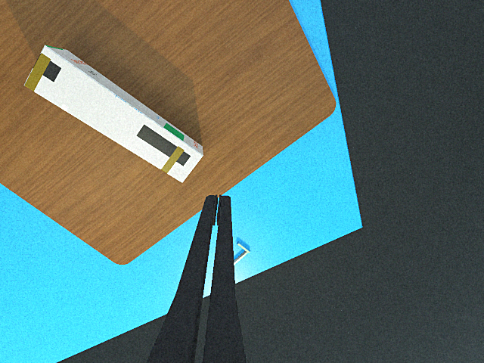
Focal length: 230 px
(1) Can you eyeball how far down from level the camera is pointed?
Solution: ~64 degrees
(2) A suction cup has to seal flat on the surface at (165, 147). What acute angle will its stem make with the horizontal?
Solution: ~90 degrees
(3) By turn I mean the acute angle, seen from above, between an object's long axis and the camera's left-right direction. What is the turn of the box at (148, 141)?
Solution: ~40 degrees
